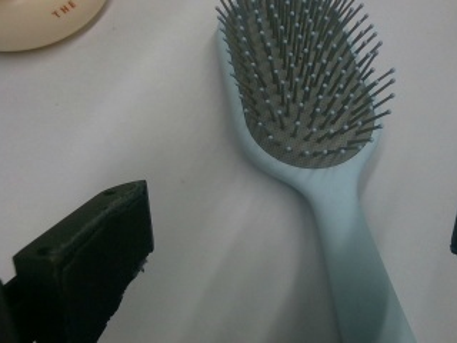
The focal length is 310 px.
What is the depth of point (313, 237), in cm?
14.5
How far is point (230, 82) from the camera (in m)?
0.151
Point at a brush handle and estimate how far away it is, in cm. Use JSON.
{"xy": [372, 320], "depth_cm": 11.4}
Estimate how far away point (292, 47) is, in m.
0.146
